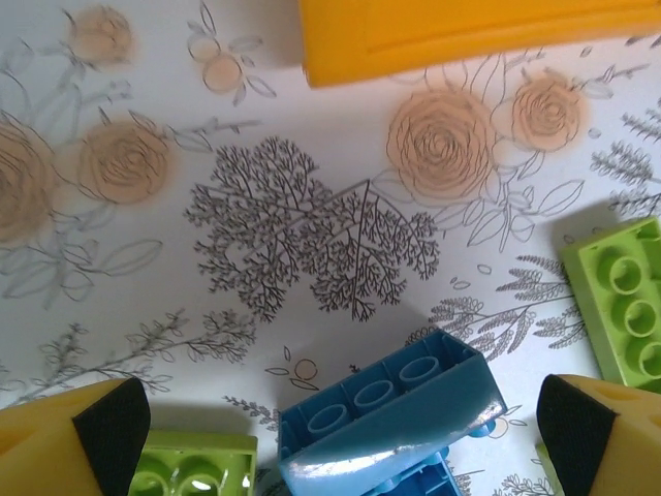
Distance the end effector must still advance to draw even with the lime green brick at (182, 464)? Tell me briefly.
Answer: Roughly 0.5 in.
Is the arm lined up on the blue lego at (377, 431), give or take 2 in? True or false?
Answer: True
What direction, left or right, puts the gripper in line with the lime green brick at (182, 464)? Tell me briefly.
Answer: From what I can see, left.
What depth would a depth sensor at the camera report for the blue lego at (377, 431)? Tell me briefly.
Answer: Maybe 4.1 in.
Report the lime green brick at (182, 464)'s offset above or below the gripper's aim line in the gripper's frame. Tell me briefly.
Answer: Should be 1.7 in down.
